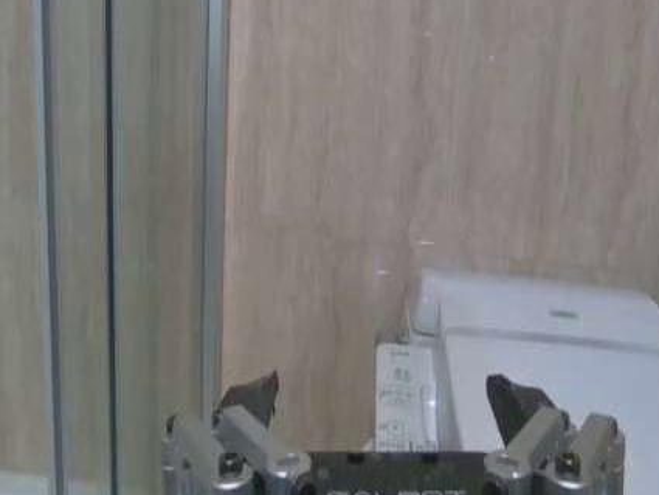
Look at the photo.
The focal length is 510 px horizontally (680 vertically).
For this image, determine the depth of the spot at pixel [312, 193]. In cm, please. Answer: It's roughly 100.4 centimetres from the lens.
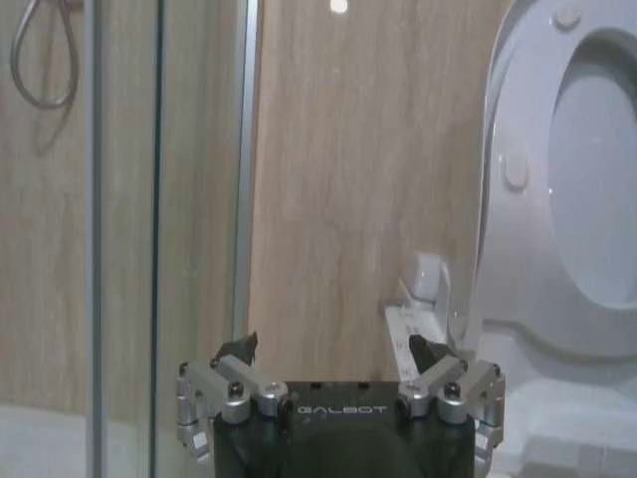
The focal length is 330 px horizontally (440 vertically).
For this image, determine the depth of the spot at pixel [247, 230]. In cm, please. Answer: It's roughly 74.4 centimetres from the lens.
